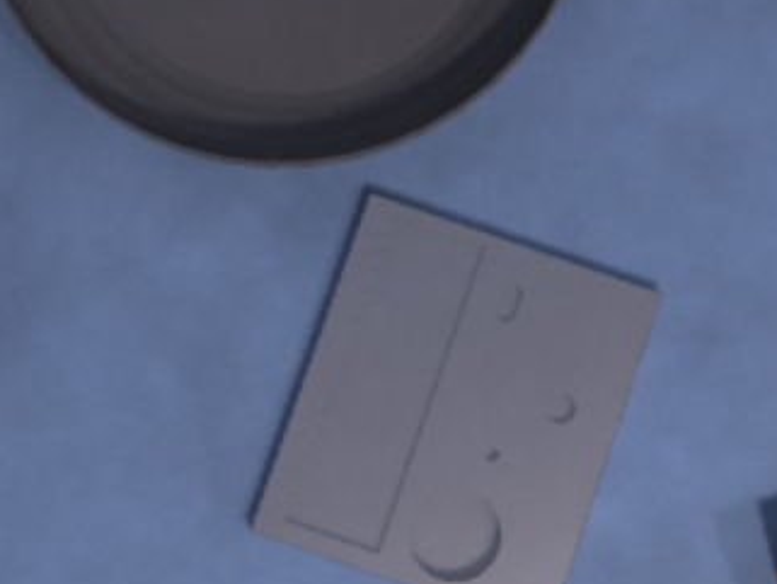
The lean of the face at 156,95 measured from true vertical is 65 deg.
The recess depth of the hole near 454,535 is 7 millimeters.
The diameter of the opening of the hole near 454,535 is 40 millimeters.
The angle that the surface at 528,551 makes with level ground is 0 deg.
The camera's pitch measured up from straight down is 7 deg.
